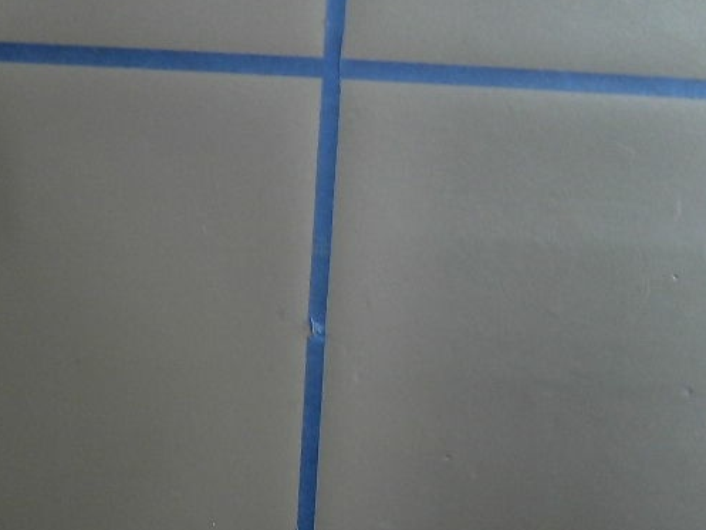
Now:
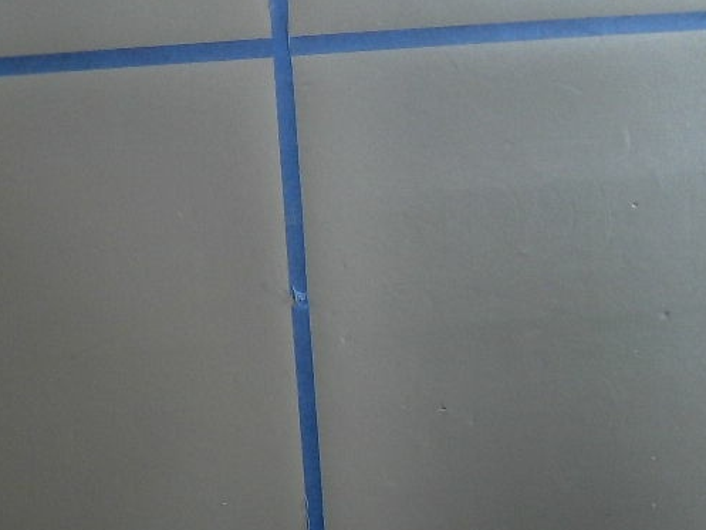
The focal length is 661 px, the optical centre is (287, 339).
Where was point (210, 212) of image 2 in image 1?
[237, 231]
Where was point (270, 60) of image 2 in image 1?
[318, 80]
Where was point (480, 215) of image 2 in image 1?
[514, 268]
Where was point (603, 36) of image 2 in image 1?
[670, 97]
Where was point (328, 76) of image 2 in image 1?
[377, 104]
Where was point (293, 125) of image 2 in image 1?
[333, 152]
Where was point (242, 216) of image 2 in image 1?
[268, 240]
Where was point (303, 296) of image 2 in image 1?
[321, 328]
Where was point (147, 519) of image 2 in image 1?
out of view
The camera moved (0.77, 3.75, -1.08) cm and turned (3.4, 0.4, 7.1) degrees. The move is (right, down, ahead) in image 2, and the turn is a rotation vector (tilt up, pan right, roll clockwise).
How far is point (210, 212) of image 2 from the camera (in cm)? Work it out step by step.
In image 1: (237, 231)
Lens distortion: small
Without the rotation = (237, 231) rotated by (-3.4, -0.4, -7.1) degrees = (222, 278)
Shift in y = 278 - 212 = 66 px
Pixels from centre = 278 - 339 = -61 px
Depth = (focal length × move down - pixels from centre × move ahead) / shift = (661 × 3.75 - (-61) × (-1.08)) / 66 = (2478.75 - 65.88) / 66 = 2412.87 / 66 = 36.6 cm
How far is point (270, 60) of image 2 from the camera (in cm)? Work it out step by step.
In image 1: (318, 80)
Lens distortion: small
Without the rotation = (318, 80) rotated by (-3.4, -0.4, -7.1) degrees = (284, 123)
Shift in y = 123 - 60 = 63 px
Pixels from centre = 123 - 339 = -216 px
Depth = (focal length × move down - pixels from centre × move ahead) / shift = (661 × 3.75 - (-216) × (-1.08)) / 63 = (2478.75 - 233.28) / 63 = 2245.47 / 63 = 35.6 cm
